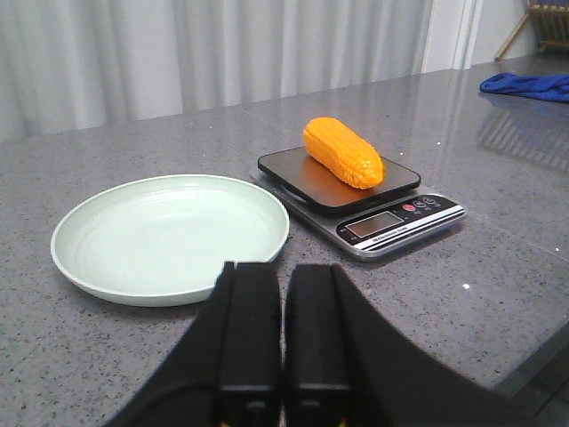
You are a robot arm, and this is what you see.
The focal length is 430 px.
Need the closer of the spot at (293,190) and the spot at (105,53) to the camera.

The spot at (293,190)

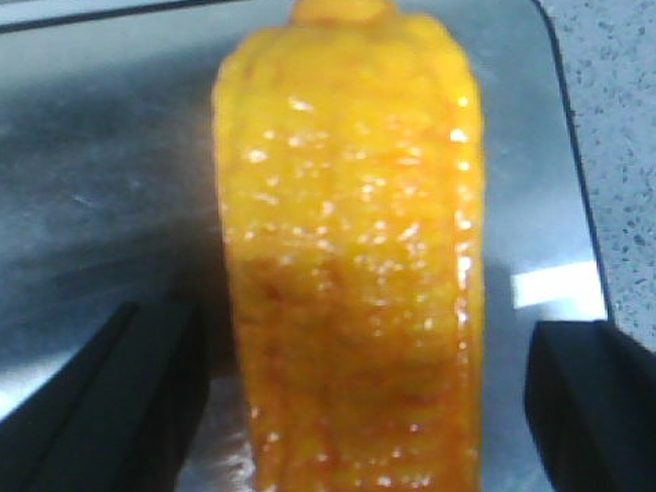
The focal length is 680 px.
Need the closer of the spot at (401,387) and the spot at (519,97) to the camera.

The spot at (401,387)

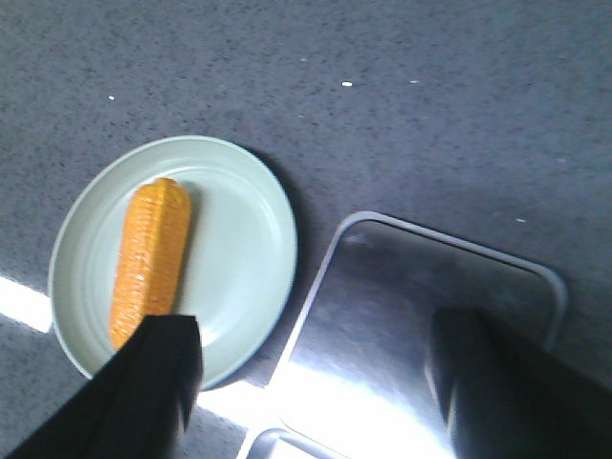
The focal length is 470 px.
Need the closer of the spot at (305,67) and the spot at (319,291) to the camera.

The spot at (319,291)

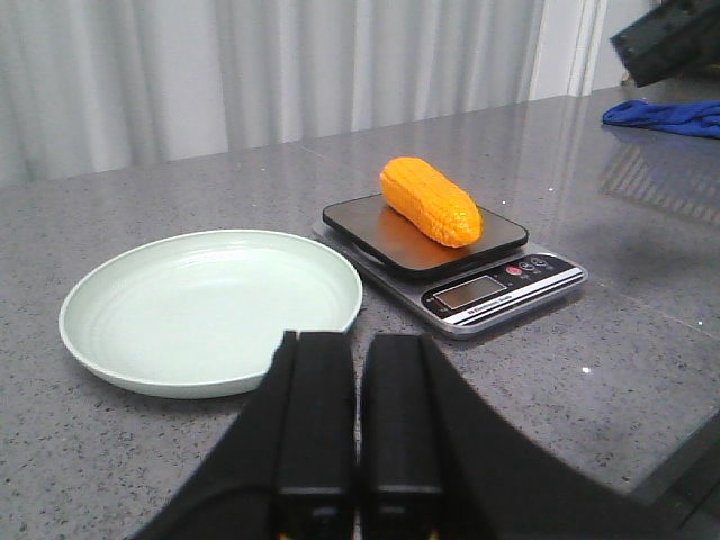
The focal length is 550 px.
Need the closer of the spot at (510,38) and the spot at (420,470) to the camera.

The spot at (420,470)

